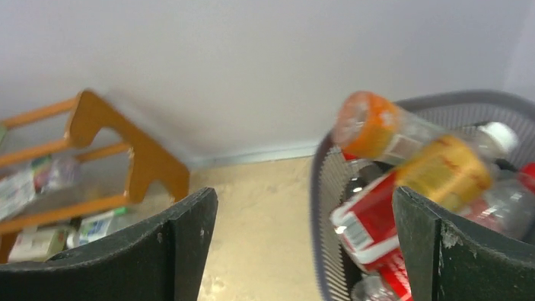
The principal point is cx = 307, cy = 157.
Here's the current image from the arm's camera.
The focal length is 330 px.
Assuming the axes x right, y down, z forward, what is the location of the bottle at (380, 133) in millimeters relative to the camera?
(69, -23, 311)
